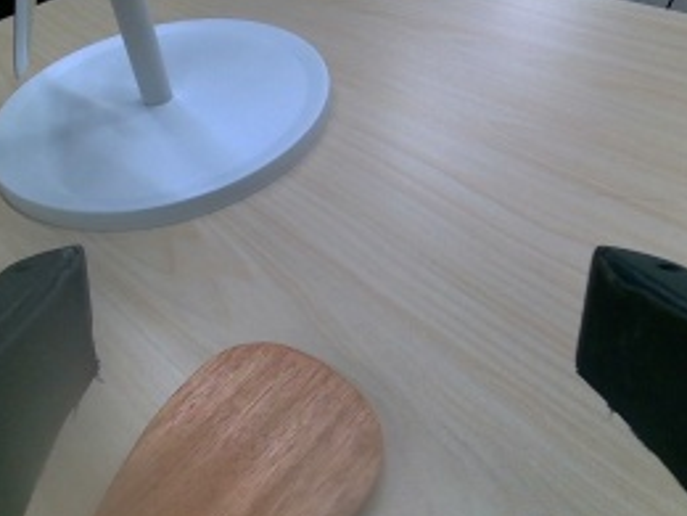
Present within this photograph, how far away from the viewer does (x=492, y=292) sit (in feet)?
0.790

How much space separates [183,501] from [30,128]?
25.0cm

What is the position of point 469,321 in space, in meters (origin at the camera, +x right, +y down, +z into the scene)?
(0.048, 0.025, 0.231)

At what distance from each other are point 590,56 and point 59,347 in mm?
366

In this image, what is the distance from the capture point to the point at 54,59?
409 mm

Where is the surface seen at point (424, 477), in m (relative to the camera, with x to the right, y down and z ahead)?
(0.025, 0.070, 0.190)

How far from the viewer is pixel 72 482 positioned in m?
0.190

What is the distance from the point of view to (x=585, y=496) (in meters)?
0.185

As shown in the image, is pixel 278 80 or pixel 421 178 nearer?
pixel 421 178

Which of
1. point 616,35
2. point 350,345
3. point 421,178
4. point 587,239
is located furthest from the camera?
point 616,35

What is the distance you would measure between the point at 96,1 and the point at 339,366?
1.424 feet

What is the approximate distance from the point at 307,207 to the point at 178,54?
16.9 centimetres

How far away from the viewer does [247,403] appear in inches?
7.88

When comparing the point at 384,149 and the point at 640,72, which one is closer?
the point at 384,149

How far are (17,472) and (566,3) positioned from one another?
0.445 m

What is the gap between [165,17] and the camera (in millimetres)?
446

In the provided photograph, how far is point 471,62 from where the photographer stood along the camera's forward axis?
365 millimetres

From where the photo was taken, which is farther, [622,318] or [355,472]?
[355,472]

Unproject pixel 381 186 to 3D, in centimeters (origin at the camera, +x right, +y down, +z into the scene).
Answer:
(1.8, -3.6, 28.8)

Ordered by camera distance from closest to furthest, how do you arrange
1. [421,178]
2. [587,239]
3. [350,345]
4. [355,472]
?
[355,472] < [350,345] < [587,239] < [421,178]

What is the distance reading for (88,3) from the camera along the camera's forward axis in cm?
48.0

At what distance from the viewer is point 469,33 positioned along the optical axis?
0.392 meters

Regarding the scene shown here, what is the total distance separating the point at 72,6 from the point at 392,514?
492 millimetres
